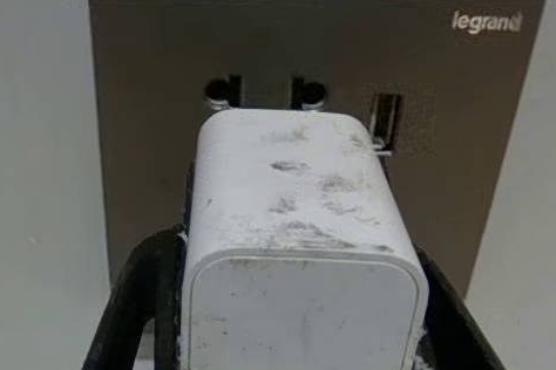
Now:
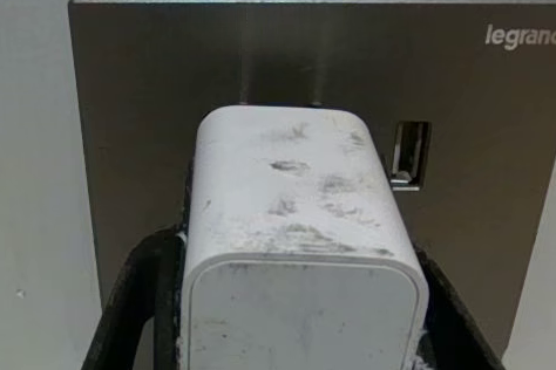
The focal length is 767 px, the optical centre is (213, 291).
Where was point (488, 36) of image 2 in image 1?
[454, 21]
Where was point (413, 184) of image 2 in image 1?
[386, 149]
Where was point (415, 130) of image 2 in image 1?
[390, 102]
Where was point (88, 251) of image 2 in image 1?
[95, 202]
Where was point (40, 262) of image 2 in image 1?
[52, 212]
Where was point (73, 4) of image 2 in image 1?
out of view
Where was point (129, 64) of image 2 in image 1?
[139, 37]
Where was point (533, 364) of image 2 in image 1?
[489, 314]
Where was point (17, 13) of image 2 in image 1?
out of view
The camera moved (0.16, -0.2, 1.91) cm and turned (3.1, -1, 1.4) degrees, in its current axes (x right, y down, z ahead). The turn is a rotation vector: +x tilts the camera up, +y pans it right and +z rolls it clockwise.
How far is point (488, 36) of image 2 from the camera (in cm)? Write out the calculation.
Match in image 1: (454, 21)
Lens distortion: small
Without the rotation = (454, 21) rotated by (-3.1, 1, -1.4) degrees = (458, 60)
Shift in x = 458 - 488 = -30 px
Pixels from centre = 458 - 213 = 245 px
Depth = (focal length * move right - pixels from centre * move ahead) / shift = (767 * 0.16 - 245 * 1.91) / (-30) = (122.72 - 467.95) / (-30) = -345.23 / (-30) = 11.5 cm
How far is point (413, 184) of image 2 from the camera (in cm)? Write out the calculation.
Match in image 1: (386, 149)
Lens distortion: small
Without the rotation = (386, 149) rotated by (-3.1, 1, -1.4) degrees = (396, 187)
Shift in x = 396 - 413 = -17 px
Pixels from centre = 396 - 213 = 183 px
Depth = (focal length * move right - pixels from centre * move ahead) / shift = (767 * 0.16 - 183 * 1.91) / (-17) = (122.72 - 349.53) / (-17) = -226.81 / (-17) = 13.3 cm
